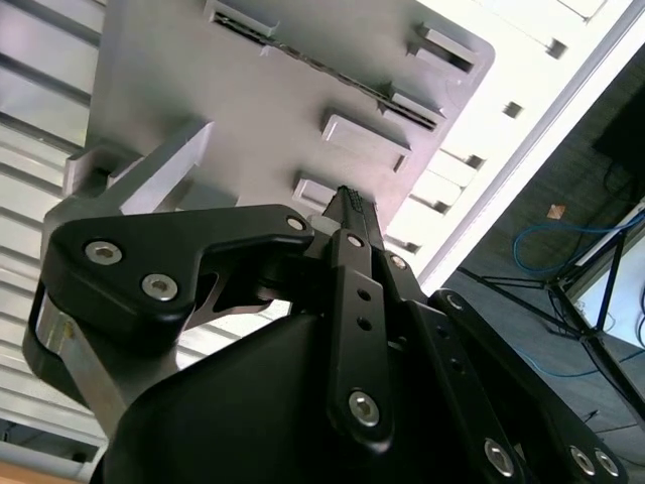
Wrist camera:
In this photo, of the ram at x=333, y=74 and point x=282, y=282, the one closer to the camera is point x=282, y=282.
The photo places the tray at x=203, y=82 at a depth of 247 mm.
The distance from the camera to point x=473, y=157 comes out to 274 mm.
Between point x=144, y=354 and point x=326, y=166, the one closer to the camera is point x=144, y=354.
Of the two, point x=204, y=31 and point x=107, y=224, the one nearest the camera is point x=107, y=224.
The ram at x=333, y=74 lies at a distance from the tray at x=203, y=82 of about 83 mm.
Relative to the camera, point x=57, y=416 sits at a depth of 449 mm.
